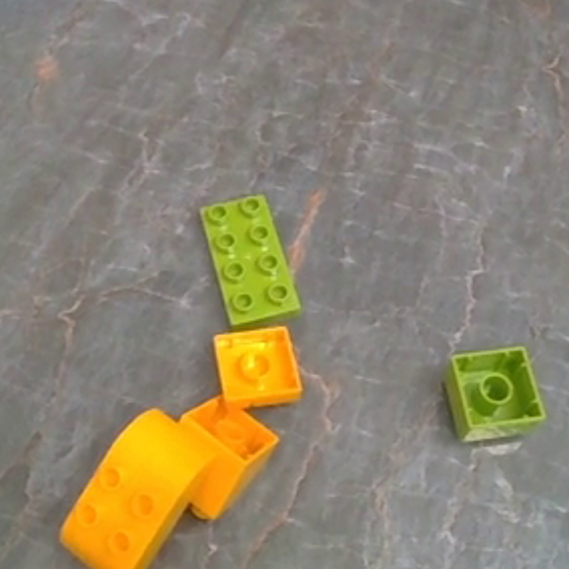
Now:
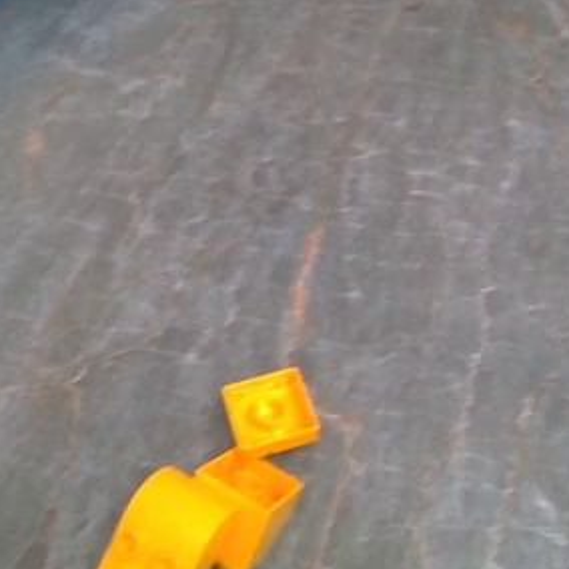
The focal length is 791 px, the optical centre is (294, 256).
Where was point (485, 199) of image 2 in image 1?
[486, 182]
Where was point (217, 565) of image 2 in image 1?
[191, 506]
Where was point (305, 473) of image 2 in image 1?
[282, 428]
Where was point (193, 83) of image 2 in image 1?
[212, 24]
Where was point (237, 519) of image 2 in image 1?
[215, 466]
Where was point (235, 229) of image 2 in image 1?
[239, 180]
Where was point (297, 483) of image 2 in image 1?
[274, 437]
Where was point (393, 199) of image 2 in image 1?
[397, 170]
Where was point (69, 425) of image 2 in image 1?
[59, 354]
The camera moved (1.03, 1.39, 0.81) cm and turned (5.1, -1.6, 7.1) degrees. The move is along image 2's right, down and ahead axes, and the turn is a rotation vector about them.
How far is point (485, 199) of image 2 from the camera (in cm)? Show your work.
In image 1: (486, 182)
Lens distortion: small
Without the rotation = (486, 182) rotated by (-5.1, 1.6, -7.1) degrees = (502, 228)
Shift in y = 228 - 199 = 29 px
Pixels from centre = 228 - 256 = -28 px
Depth = (focal length * move down - pixels from centre * move ahead) / shift = (791 * 1.39 - (-28) * 0.81) / 29 = (1099.49 - (-22.68)) / 29 = 1122.17 / 29 = 38.7 cm
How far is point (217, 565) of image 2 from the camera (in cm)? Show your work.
In image 1: (191, 506)
Lens distortion: small
Without the rotation = (191, 506) rotated by (-5.1, 1.6, -7.1) degrees = (247, 595)
Shift in x = 247 - 217 = 30 px
Pixels from centre = 247 - 294 = -47 px
Depth = (focal length * move right - pixels from centre * move ahead) / shift = (791 * 1.03 - (-47) * 0.81) / 30 = (814.73 - (-38.07)) / 30 = 852.8 / 30 = 28.4 cm
